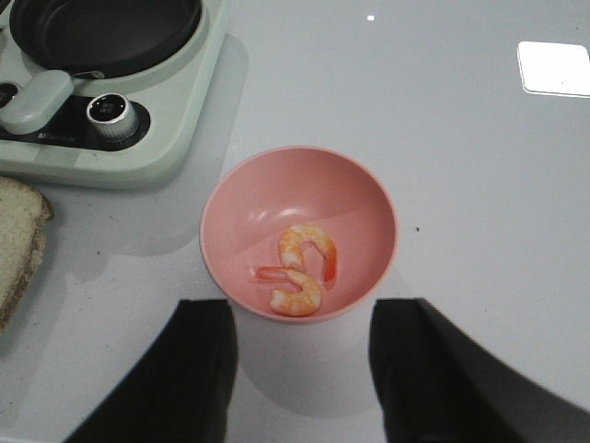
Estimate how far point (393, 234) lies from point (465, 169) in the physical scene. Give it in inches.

5.2

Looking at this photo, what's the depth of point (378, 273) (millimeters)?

303

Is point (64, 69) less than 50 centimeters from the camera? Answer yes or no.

yes

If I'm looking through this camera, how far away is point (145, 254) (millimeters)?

364

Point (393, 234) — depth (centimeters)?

31.0

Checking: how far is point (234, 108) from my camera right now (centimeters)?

44.1

